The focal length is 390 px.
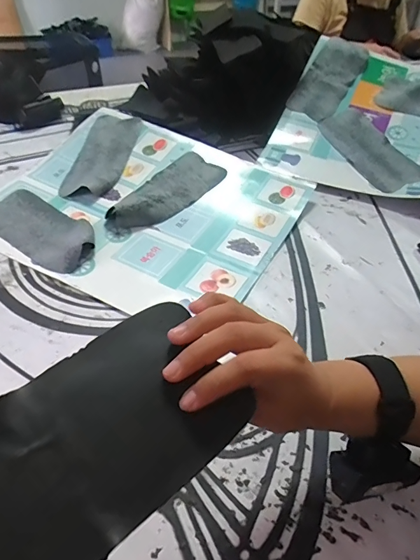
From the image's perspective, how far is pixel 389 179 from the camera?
0.725 meters

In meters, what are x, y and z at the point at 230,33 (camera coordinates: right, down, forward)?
(0.043, -0.525, 0.825)

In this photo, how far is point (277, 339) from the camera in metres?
0.246

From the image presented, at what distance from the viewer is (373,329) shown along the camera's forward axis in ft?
1.616

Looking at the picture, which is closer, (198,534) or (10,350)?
(198,534)

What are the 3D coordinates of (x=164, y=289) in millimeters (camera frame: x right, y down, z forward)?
(-62, 13, 527)

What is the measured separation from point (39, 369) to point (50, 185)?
1.263 ft

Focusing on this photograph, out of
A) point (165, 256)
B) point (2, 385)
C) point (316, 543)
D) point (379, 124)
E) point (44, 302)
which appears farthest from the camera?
point (379, 124)

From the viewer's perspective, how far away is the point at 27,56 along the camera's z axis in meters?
1.542

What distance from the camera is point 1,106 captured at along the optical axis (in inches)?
38.85

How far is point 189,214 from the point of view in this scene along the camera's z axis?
2.131 ft

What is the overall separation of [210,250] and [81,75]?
4.671 ft

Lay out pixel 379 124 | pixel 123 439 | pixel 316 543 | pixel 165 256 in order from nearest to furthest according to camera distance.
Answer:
pixel 123 439
pixel 316 543
pixel 165 256
pixel 379 124

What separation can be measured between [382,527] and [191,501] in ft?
0.537

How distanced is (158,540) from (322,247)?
45.2cm

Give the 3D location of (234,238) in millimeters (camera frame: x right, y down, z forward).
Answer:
(39, -66, 610)

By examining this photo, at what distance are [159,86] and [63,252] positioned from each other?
0.538 metres

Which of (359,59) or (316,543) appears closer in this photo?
(316,543)

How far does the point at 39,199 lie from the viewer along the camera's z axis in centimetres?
66.4

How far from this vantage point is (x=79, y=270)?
0.548m

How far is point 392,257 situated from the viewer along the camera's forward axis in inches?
23.41

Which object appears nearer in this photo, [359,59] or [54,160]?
[54,160]

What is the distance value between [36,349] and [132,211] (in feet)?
0.847
